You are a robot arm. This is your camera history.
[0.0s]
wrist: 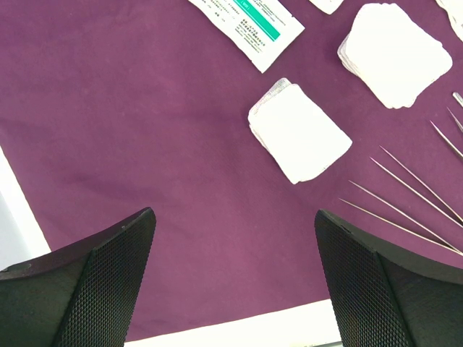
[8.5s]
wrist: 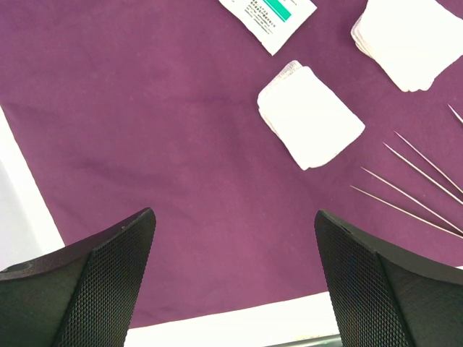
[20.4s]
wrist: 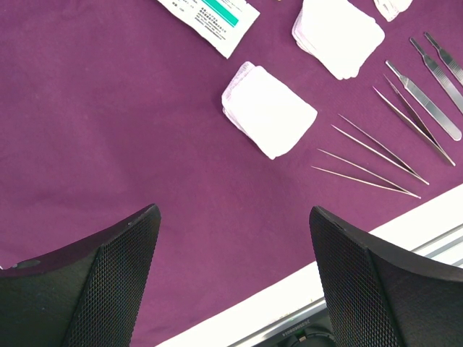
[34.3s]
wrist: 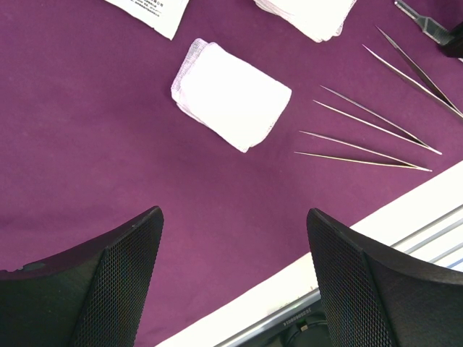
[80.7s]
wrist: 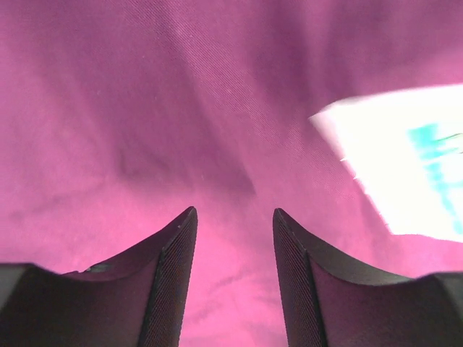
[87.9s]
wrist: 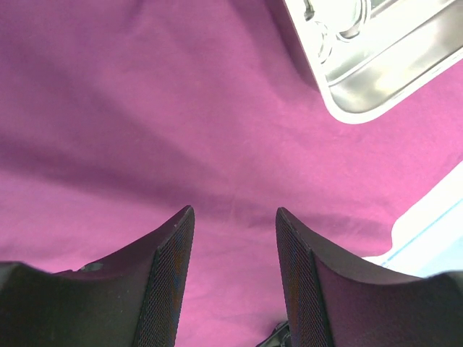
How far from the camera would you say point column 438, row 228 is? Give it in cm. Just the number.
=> 33.3
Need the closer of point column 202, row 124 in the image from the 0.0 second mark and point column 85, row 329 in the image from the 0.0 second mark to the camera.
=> point column 85, row 329 in the image from the 0.0 second mark
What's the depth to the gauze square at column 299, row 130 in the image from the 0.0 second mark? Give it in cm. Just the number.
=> 21.2
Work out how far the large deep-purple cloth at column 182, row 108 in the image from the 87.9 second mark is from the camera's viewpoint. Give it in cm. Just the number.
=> 17.6
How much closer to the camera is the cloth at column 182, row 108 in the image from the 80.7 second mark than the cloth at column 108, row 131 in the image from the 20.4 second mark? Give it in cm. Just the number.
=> 9.8
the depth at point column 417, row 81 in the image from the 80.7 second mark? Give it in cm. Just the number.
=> 14.3
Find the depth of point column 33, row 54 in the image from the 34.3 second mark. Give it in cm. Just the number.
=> 19.2
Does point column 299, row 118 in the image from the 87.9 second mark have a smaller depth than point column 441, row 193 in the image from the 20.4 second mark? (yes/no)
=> Yes.
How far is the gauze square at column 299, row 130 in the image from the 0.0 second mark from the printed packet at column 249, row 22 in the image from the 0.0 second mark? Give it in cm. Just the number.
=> 9.5
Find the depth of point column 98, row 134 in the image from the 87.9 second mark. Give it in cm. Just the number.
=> 17.0
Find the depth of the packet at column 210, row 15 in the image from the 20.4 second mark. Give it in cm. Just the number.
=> 22.3
